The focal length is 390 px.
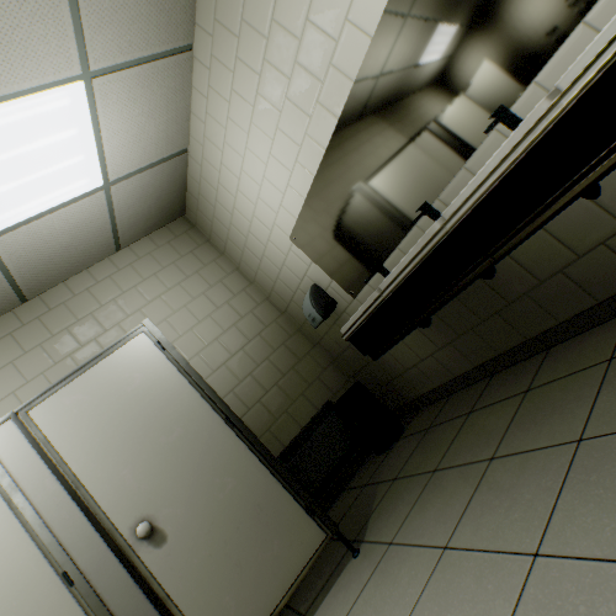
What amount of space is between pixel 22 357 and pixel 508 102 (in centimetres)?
404

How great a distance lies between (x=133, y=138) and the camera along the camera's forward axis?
10.3 feet

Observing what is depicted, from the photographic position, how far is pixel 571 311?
2.30m

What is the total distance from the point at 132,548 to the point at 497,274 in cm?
256

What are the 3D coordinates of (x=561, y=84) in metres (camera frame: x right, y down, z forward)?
(0.79, -0.70, 1.26)

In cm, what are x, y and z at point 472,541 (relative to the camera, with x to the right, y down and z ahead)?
(65, 92, 166)

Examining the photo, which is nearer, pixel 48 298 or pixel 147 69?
pixel 147 69

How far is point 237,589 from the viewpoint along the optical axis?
2143 millimetres

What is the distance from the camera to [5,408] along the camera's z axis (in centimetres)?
317

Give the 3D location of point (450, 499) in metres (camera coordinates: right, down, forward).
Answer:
(0.70, 0.94, 2.05)

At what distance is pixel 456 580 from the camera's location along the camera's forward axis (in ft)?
5.11

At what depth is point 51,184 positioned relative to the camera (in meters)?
2.83

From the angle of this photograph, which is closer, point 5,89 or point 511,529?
point 511,529

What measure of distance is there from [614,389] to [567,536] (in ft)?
2.26

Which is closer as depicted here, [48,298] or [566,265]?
[566,265]

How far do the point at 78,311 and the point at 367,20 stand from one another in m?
3.42

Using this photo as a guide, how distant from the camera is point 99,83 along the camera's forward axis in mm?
2539

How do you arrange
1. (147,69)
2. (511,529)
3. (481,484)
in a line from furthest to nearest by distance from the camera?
(147,69) → (481,484) → (511,529)

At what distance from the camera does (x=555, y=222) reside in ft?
6.78

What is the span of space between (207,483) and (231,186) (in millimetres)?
2572

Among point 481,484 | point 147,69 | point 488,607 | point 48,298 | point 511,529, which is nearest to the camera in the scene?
point 488,607

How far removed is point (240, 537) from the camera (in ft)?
7.40

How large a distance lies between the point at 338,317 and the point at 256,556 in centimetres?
209
